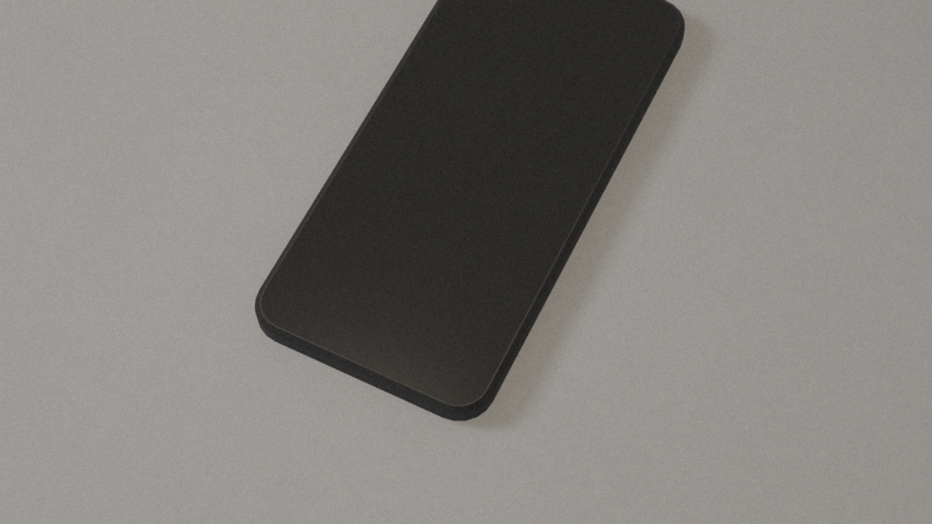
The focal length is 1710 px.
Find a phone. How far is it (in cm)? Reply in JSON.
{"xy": [467, 193], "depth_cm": 47.5}
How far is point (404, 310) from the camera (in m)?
0.459
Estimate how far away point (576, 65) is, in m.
0.494
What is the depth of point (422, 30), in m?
0.502
